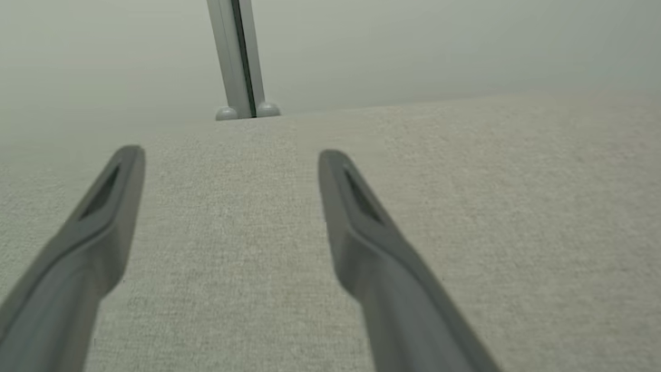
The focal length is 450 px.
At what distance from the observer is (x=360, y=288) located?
0.280 feet

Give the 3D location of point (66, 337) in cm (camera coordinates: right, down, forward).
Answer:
(-3.8, 2.3, 6.1)

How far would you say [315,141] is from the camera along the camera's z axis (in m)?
0.384

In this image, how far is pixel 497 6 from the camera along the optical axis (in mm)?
659

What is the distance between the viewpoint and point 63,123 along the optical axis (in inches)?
28.57

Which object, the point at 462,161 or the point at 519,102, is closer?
the point at 462,161

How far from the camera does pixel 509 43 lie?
690mm

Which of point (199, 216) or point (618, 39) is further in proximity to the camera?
point (618, 39)

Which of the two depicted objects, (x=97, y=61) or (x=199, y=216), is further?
(x=97, y=61)

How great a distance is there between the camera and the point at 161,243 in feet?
0.909

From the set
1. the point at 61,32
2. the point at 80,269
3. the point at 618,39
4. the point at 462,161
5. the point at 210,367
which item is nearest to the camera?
the point at 80,269

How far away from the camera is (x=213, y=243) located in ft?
0.905

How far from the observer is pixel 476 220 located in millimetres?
291

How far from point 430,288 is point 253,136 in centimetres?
34.3

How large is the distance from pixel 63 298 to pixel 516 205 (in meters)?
0.283

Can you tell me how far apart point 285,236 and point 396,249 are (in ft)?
0.666

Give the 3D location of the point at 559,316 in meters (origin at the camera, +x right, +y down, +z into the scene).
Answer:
(0.105, 0.060, 0.237)

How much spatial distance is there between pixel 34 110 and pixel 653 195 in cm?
83.7

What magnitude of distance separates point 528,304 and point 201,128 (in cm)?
31.1

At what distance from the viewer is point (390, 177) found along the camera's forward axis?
0.330 metres

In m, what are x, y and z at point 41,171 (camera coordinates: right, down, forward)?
(-0.266, -0.011, 0.370)

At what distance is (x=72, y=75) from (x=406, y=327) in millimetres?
777

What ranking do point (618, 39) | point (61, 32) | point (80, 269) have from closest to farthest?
point (80, 269) < point (61, 32) < point (618, 39)
